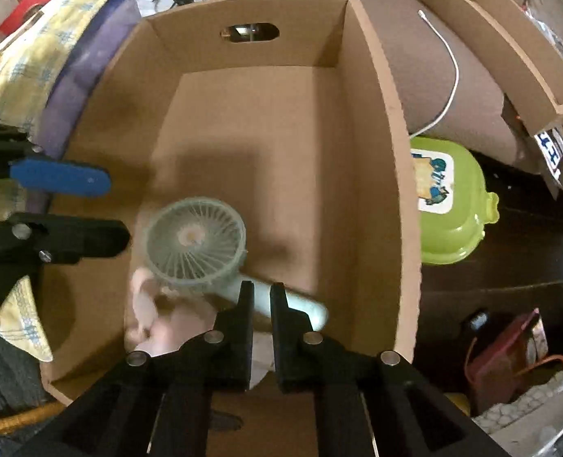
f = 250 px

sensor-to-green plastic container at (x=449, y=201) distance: 12 in
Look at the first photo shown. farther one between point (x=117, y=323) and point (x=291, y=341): Point (x=117, y=323)
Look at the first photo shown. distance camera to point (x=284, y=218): 9 in
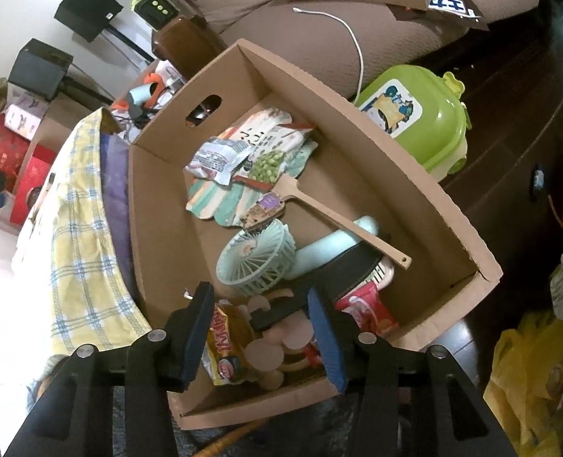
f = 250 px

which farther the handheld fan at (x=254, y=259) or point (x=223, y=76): Point (x=223, y=76)
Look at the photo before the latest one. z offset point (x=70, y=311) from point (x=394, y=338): 1 in
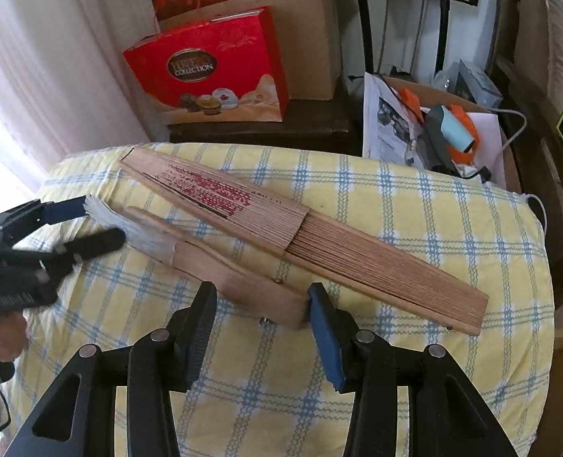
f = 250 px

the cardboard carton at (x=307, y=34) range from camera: 15 in
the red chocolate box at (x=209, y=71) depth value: 16 in
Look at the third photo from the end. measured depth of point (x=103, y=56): 6 in
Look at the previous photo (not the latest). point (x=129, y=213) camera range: 10 in
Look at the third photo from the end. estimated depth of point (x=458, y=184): 12 in
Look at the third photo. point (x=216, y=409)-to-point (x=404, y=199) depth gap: 2 in
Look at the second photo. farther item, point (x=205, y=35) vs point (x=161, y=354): Point (x=205, y=35)
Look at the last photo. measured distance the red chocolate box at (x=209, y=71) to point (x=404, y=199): 17 in
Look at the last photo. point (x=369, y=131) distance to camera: 15 in
